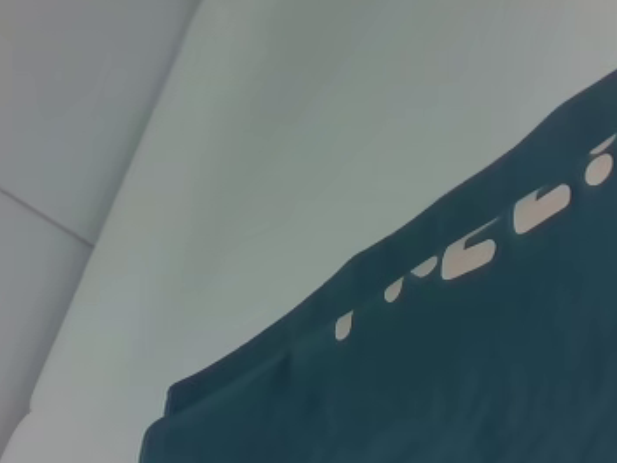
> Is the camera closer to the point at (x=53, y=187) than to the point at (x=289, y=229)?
no
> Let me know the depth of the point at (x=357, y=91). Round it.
It's 73 centimeters away.
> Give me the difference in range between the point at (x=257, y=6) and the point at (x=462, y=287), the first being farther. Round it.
The point at (x=257, y=6) is farther by 58 centimeters.
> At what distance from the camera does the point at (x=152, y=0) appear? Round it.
Looks like 126 centimeters.
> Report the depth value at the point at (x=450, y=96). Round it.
The point at (x=450, y=96) sits about 61 centimeters away.
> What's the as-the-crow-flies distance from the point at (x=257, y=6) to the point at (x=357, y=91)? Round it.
roughly 38 centimeters
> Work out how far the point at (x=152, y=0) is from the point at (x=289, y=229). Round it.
I get 65 centimeters.
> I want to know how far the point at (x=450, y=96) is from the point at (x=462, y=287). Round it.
Roughly 15 centimeters in a straight line.
